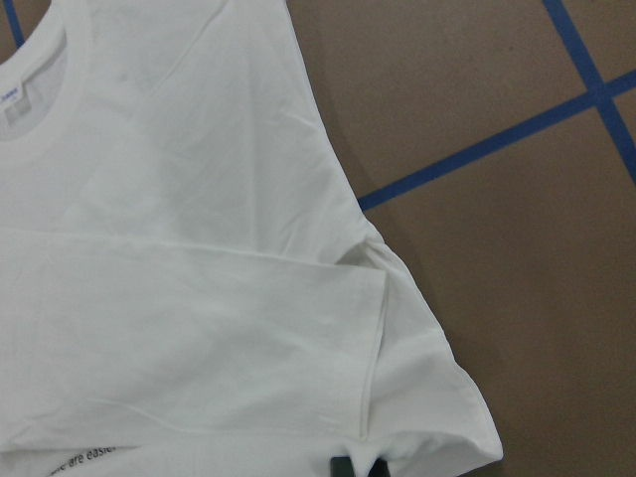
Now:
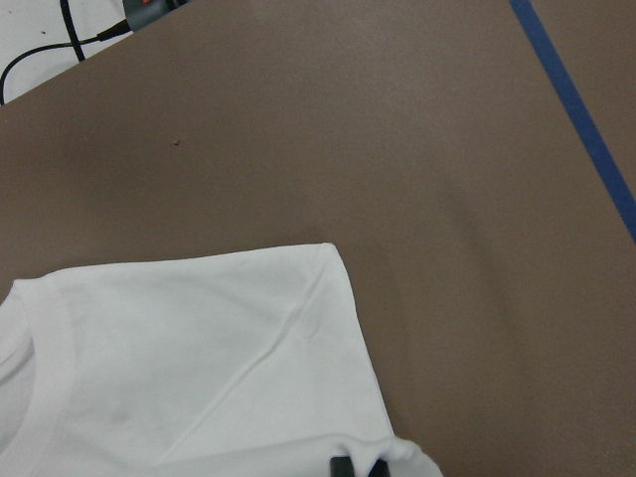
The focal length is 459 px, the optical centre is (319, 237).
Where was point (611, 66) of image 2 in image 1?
out of view
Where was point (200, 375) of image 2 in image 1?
[174, 39]
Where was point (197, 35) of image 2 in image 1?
out of view
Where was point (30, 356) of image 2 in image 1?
[64, 45]
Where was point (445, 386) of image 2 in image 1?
[343, 19]
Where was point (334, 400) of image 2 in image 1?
[263, 39]
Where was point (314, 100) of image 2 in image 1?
out of view
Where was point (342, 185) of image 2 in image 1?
out of view
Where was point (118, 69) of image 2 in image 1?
out of view
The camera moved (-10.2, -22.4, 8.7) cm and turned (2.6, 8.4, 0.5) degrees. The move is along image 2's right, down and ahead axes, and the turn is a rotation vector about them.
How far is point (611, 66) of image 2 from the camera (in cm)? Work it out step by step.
Match in image 1: out of view, so can't triangulate
Estimated depth ~ 25.1 cm
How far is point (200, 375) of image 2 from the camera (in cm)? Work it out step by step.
Match in image 1: (174, 39)
Lens distortion: small
With the camera's turn undone = (174, 39) rotated by (-2.6, -8.4, -0.5) degrees = (98, 54)
Disparity in y = 54 - 375 = -321 px
Pixels from centre = 54 - 237 = -183 px
Depth = (focal length * move down - pixels from centre * move ahead) / disparity = (459 * (-22.4) - (-183) * 8.7) / (-321) = (-10281.6 - (-1592.1)) / (-321) = -8689.5 / (-321) = 27.1 cm
